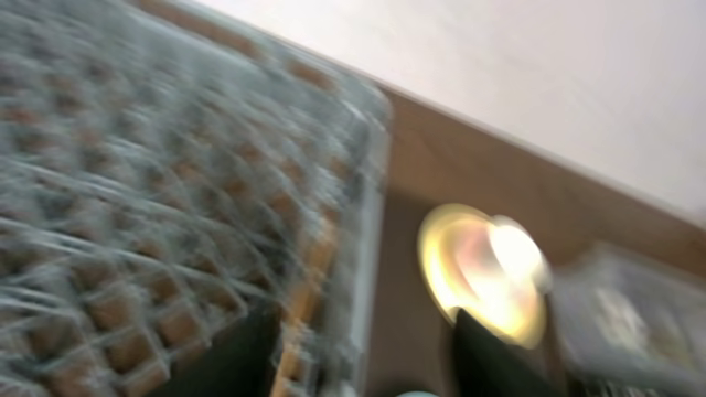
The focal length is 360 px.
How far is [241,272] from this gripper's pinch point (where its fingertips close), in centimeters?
28.7

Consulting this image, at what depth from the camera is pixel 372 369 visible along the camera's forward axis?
368 millimetres

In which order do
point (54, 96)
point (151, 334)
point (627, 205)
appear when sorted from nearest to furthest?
point (151, 334)
point (54, 96)
point (627, 205)

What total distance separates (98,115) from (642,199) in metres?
1.045

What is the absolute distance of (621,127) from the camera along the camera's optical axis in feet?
2.216

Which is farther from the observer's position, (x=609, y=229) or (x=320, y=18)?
(x=609, y=229)

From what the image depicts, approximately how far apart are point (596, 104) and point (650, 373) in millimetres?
441

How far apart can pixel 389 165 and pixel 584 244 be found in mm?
394

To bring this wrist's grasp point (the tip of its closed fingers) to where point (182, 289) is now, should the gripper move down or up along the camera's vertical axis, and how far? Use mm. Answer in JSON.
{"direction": "down", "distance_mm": 50}

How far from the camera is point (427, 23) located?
0.551m

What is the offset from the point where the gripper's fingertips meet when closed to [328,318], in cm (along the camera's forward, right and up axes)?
(24.0, -2.5, -7.8)

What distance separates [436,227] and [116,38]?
0.470 metres

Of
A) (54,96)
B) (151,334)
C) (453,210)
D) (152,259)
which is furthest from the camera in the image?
(453,210)

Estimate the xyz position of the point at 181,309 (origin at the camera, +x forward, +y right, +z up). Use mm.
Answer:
(323, -158, -100)

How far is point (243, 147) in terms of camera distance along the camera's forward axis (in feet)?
1.438

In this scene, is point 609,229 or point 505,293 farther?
point 609,229

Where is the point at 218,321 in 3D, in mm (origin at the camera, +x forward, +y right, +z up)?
(327, -126, -112)

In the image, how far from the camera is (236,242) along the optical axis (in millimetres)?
370

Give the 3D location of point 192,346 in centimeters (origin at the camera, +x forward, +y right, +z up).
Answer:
(30.8, -14.2, -12.8)

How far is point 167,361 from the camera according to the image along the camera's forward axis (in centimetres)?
29.4

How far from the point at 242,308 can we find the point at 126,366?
100mm

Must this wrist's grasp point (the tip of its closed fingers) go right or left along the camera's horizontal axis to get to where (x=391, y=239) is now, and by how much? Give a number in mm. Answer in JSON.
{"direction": "right", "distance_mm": 46}

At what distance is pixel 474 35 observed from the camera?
1.834ft

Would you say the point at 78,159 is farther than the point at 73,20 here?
No

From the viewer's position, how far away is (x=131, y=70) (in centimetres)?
42.3

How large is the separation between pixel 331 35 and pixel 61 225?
45.0 centimetres

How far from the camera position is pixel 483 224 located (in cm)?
47.3
